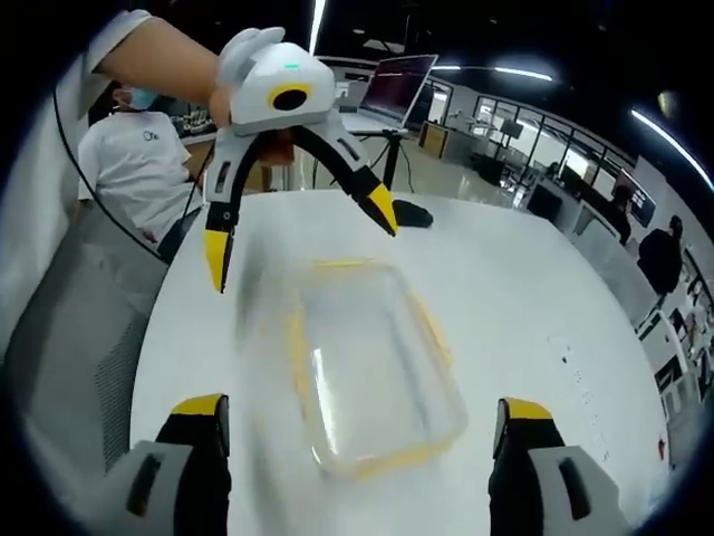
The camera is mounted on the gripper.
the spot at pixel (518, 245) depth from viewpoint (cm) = 48.0
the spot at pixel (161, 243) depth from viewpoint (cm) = 48.1
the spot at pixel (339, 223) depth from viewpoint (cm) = 41.0
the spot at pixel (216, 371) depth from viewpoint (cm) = 20.1
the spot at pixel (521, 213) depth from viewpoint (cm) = 65.8
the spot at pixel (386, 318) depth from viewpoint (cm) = 28.0
